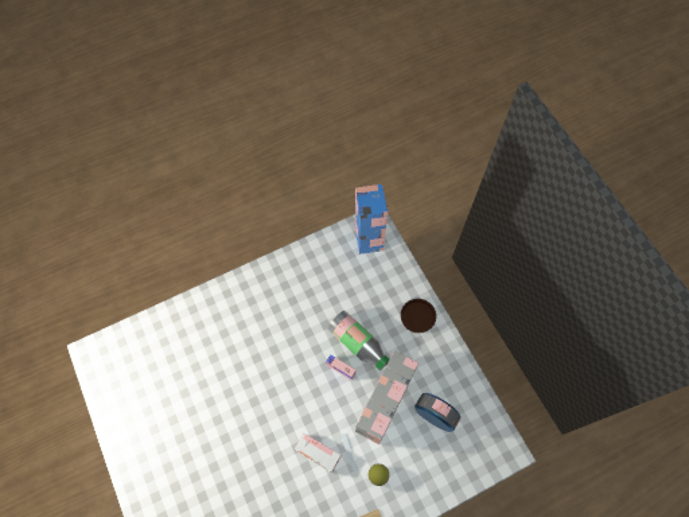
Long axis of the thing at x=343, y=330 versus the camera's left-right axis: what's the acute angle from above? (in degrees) 44
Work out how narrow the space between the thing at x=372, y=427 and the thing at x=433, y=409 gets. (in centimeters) 2.8
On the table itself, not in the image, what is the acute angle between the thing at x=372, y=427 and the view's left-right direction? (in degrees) 62
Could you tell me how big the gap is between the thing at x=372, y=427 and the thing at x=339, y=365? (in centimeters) 5.1
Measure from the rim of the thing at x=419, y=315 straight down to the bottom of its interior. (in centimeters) 1.2
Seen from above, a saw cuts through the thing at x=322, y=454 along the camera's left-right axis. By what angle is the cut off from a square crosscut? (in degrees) 59
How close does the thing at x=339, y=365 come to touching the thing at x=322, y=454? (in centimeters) 13.5
